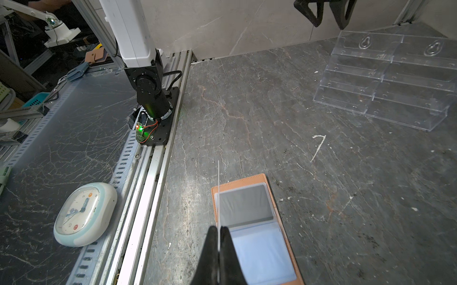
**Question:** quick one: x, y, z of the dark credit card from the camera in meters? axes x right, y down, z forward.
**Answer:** (0.046, 0.100, 0.269)

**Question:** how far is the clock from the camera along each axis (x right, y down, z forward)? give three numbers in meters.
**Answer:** (-0.238, 0.122, 0.283)

